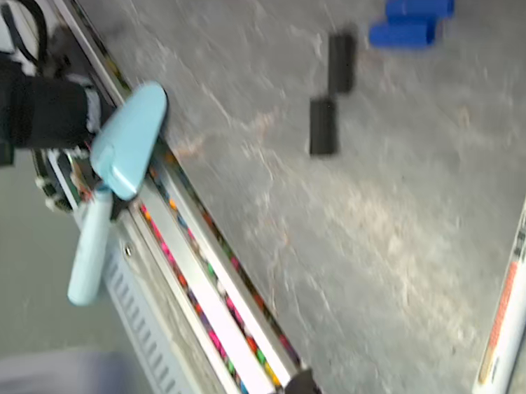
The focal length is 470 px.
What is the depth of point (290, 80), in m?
0.310
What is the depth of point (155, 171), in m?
0.397
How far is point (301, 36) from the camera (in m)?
0.305
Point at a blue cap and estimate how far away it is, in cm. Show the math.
Location: (412, 4)
Opposite edges: (385, 6), (453, 3)
Span in pixels = √((453 − 385)² + (6 − 3)²) = 68 px
Physical span ≈ 3.5 cm
Depth = focal length × physical span ÷ span in pixels = 470 × 3.5 ÷ 68 = 24.2 cm
